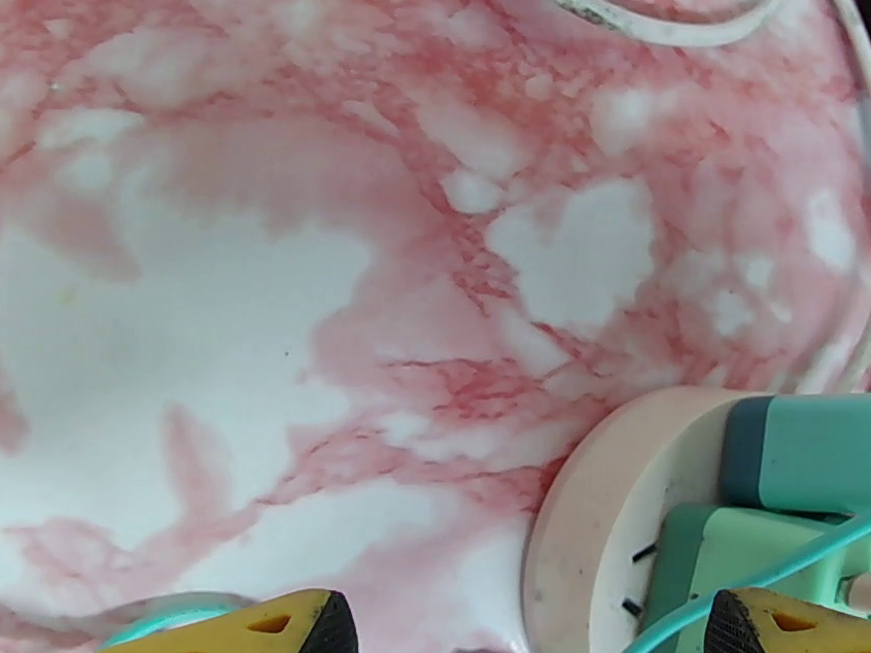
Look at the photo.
Prompt: Cropping in from just one edge, from which edge, top or bottom, would the green plug at <753, 563> survive longer than the teal plug at <815, 453>?
Response: top

Prompt: Which way, right or left in the image, would the green plug at <753, 563> be shoved if the round pinkish-white socket at <572, 543> were pushed straight into it?
Response: right

Prompt: On which side of the teal plug at <815, 453>, right or left as the camera sees it, should a brace go so it doesn't tip when the gripper pushes it sideways?
Response: right

Prompt: If a robot used the round pinkish-white socket at <572, 543>'s position as its estimate of where the green plug at <753, 563> is, which way would that estimate be off in the image, right or left?
Response: left

